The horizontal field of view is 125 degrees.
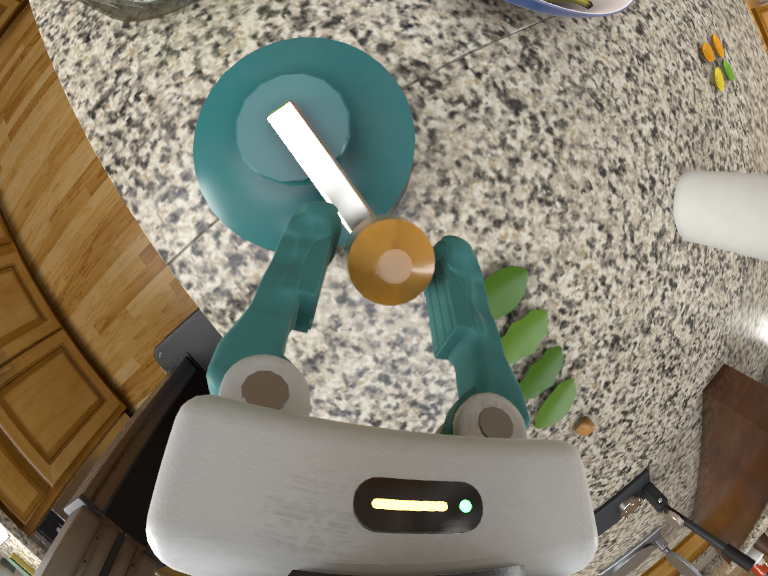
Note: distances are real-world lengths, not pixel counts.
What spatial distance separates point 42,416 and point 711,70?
199.4cm

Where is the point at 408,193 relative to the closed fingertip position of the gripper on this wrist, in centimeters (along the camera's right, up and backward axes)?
(2.4, 7.7, -20.9)

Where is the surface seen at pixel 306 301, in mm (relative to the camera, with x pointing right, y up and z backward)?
(-19, -3, -87)

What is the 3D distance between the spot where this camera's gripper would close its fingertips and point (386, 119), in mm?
77

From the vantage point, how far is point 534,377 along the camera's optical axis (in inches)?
15.94

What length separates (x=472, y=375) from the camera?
8.7 centimetres

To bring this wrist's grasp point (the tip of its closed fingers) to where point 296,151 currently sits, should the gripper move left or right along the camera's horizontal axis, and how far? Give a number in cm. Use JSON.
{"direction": "left", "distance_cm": 3.3}

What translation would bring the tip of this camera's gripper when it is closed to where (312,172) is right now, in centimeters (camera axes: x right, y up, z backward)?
(-2.7, 2.9, -0.4)

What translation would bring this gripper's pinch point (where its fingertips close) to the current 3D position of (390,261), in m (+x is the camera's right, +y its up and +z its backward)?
(0.002, -0.007, 0.025)

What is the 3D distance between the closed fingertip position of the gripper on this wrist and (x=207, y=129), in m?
0.113

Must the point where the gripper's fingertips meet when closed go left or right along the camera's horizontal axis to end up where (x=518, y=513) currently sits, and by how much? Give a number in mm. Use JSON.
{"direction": "right", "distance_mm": 21}

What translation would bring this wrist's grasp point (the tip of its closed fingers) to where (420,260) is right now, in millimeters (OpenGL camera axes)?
(11, -7, 22)

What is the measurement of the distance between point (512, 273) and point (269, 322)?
329 millimetres

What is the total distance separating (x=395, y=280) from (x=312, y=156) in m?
0.062

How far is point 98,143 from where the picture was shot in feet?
0.884

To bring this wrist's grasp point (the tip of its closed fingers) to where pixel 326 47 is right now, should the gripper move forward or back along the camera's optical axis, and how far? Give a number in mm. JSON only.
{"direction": "forward", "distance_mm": 26}

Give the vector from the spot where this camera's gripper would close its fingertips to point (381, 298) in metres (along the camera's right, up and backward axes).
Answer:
(0.000, -0.018, 0.019)

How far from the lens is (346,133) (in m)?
0.131

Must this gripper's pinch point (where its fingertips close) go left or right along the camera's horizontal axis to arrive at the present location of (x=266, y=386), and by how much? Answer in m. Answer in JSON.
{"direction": "left", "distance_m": 0.022}

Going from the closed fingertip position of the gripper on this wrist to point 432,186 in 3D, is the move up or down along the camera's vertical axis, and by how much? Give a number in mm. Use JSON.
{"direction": "up", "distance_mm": 85}
